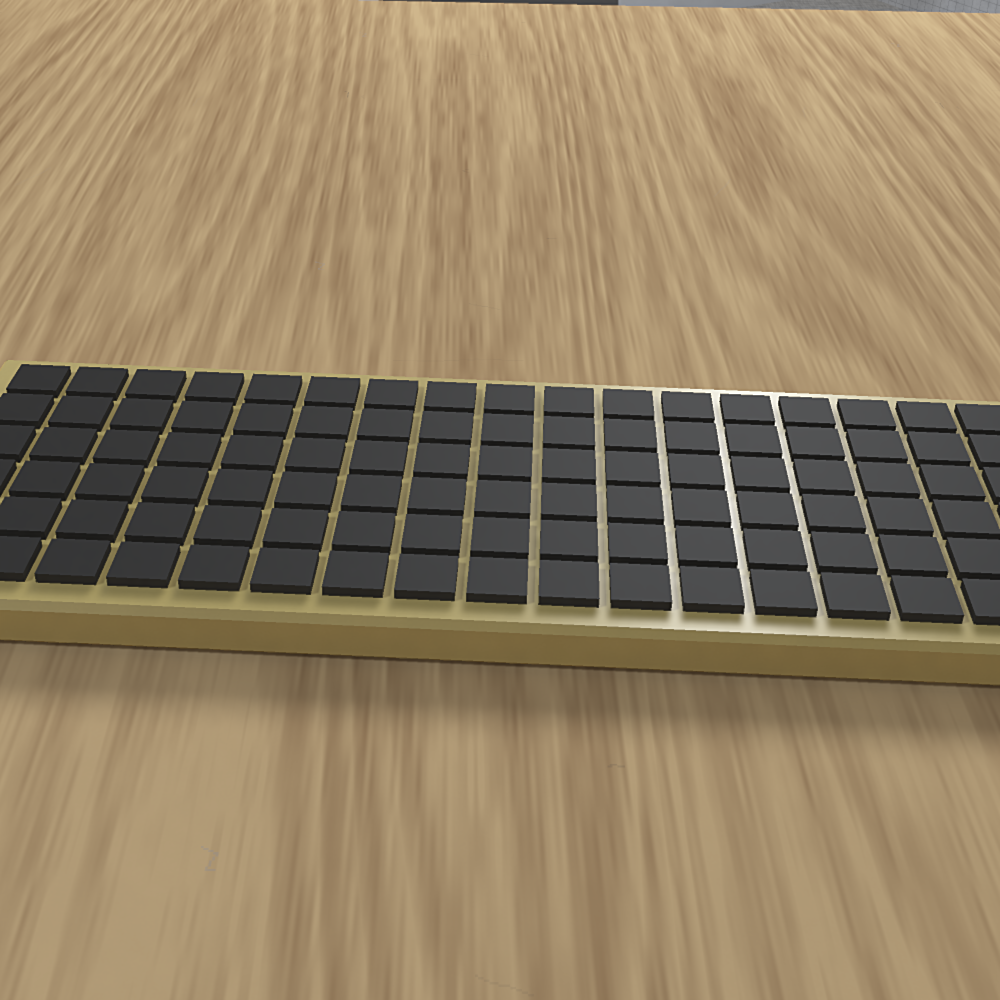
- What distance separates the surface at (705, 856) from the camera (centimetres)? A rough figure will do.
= 33
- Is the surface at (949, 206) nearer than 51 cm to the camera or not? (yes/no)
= no
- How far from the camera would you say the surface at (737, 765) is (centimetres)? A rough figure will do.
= 36
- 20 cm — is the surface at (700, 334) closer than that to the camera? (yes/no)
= no
